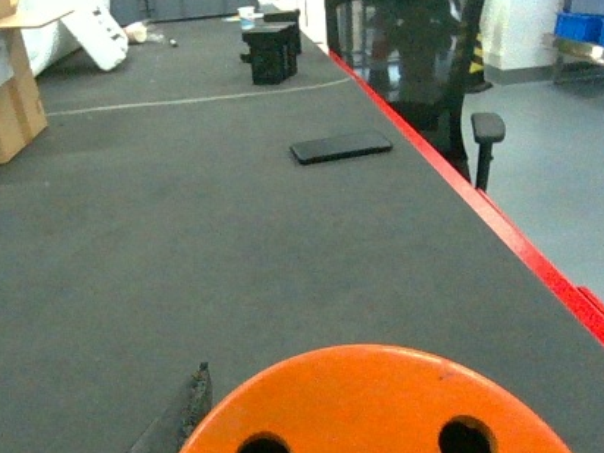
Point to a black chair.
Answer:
(411, 3)

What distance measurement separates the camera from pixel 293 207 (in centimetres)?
86.5

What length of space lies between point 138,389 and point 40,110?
3.309 feet

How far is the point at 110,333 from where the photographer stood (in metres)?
0.600

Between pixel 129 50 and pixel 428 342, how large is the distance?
202.3cm

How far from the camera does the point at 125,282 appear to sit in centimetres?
69.6

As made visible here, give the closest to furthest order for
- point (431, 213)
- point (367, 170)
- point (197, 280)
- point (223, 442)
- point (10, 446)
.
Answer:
point (223, 442) → point (10, 446) → point (197, 280) → point (431, 213) → point (367, 170)

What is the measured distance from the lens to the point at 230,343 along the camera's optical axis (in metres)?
0.576

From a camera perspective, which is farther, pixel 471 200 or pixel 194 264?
pixel 471 200

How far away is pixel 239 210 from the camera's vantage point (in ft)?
2.839

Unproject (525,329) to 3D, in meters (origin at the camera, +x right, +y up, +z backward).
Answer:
(0.213, -0.099, -0.576)

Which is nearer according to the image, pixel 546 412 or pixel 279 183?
pixel 546 412

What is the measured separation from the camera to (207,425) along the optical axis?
0.077 m

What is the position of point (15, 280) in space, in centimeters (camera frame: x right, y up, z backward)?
(-36.0, -6.8, -71.4)

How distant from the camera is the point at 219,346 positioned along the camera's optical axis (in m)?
0.571

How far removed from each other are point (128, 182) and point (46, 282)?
1.072 feet

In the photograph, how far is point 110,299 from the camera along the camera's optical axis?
0.662 metres

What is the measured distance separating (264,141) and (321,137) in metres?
0.110
